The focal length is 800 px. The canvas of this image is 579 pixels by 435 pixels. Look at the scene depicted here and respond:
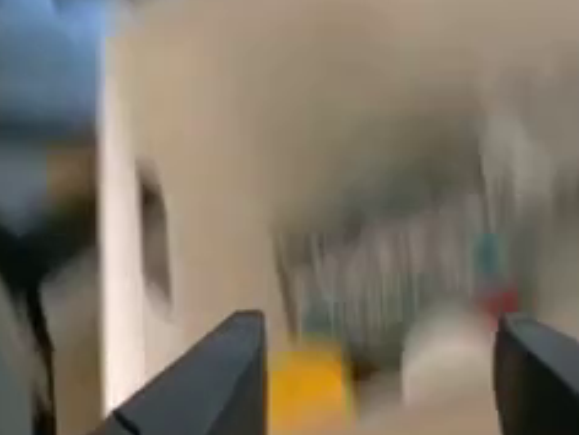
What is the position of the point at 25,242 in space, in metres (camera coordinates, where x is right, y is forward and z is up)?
(-0.218, 0.665, -0.020)

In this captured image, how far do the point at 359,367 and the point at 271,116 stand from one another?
0.595 ft

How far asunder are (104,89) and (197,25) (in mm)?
76

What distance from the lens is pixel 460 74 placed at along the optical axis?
549mm

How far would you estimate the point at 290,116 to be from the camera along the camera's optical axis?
547mm

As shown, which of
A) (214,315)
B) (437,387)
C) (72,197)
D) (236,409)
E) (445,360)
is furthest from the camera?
(72,197)

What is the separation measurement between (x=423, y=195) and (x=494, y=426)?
0.208 m

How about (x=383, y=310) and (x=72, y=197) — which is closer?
(x=383, y=310)

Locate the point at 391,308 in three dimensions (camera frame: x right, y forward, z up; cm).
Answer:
(6.1, 47.7, -5.4)

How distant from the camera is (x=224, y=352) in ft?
0.297

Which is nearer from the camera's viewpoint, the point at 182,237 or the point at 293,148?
the point at 182,237

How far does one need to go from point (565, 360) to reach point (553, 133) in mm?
443

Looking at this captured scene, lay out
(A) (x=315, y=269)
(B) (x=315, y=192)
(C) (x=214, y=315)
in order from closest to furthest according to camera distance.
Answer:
1. (C) (x=214, y=315)
2. (A) (x=315, y=269)
3. (B) (x=315, y=192)

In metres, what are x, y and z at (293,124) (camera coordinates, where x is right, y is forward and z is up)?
(0.003, 0.552, 0.065)

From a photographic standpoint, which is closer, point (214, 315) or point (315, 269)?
point (214, 315)

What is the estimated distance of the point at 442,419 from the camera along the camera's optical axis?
0.300 m

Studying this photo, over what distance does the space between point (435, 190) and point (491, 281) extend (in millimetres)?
76

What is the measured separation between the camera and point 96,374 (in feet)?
2.046

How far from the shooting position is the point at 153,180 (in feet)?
1.505

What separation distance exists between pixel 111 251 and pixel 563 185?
28.1 centimetres

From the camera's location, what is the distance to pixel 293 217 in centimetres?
57.9

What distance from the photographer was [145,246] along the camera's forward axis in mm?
413

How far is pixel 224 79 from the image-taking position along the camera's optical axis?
51.7 cm
